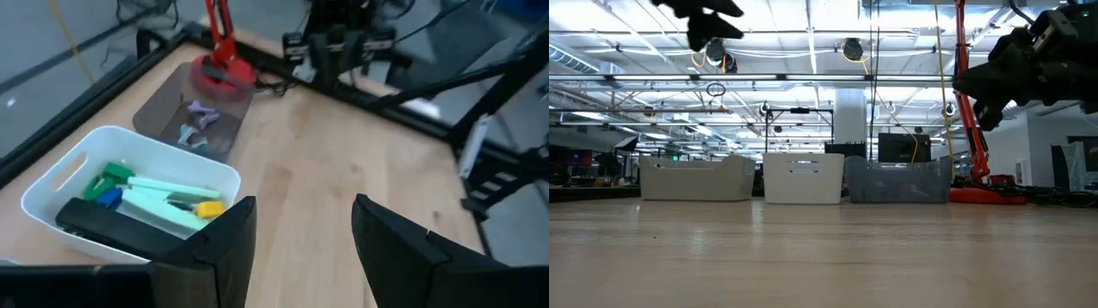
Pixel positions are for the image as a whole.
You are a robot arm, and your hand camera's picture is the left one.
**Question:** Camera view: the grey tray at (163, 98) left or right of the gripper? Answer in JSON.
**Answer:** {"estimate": "left"}

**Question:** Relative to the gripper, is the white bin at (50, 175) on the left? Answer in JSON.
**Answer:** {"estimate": true}

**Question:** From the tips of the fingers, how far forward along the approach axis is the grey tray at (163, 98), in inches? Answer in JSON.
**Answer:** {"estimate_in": 14.1}

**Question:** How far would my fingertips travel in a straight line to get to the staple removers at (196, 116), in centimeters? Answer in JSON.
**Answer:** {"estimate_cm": 44.1}

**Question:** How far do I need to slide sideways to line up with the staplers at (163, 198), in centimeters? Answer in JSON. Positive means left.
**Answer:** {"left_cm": 15.7}

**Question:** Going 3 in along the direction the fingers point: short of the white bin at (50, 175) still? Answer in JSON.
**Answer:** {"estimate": true}

